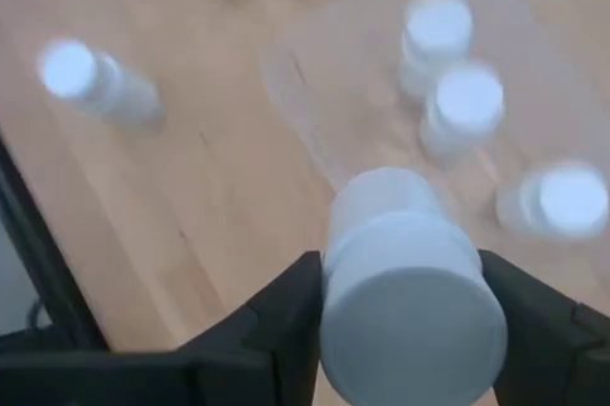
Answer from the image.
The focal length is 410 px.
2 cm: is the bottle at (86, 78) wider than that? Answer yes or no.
Yes
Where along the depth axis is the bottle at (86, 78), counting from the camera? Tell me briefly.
From the lens, the bottle at (86, 78) is about 244 mm away.
